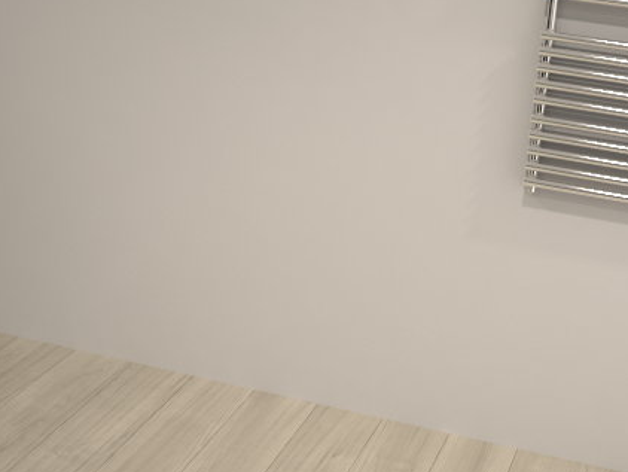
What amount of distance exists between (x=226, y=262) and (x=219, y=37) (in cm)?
54

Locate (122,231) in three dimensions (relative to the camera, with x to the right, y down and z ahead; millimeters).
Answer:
(-460, -14, 3223)

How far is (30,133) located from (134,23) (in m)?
0.41

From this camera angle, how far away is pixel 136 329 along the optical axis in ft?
10.8

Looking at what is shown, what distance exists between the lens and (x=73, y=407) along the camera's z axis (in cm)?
309

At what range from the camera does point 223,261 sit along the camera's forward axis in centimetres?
315

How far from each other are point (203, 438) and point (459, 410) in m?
0.58

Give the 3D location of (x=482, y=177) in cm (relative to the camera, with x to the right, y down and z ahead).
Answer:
(37, -13, 288)

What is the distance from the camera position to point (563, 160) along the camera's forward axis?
9.21 feet

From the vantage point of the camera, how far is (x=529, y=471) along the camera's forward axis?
2.96 m

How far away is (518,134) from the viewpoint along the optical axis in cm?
282

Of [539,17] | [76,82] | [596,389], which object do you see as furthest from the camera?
[76,82]

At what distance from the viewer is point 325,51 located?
2.91 metres

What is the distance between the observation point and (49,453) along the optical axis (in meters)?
2.90

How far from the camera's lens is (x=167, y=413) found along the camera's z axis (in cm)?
310

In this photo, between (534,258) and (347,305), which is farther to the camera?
(347,305)

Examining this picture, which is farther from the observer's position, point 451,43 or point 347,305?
point 347,305

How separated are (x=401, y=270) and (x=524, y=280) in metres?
0.28

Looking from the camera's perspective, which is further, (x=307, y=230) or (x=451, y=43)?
(x=307, y=230)

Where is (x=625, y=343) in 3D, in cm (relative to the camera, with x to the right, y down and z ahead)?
(68, 23, 289)

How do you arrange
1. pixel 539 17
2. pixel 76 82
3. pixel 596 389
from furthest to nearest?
1. pixel 76 82
2. pixel 596 389
3. pixel 539 17

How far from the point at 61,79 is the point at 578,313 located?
1.32 meters

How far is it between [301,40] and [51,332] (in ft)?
3.36
